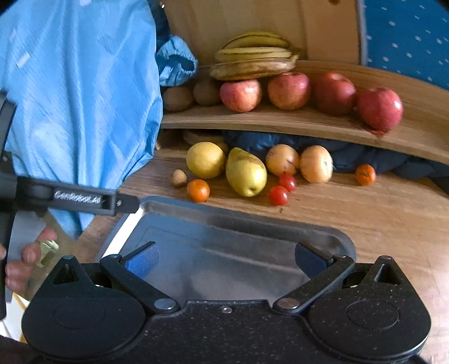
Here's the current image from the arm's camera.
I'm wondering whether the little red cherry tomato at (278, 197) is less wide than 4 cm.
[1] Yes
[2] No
1
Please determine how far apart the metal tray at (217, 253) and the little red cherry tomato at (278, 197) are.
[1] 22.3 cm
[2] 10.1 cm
2
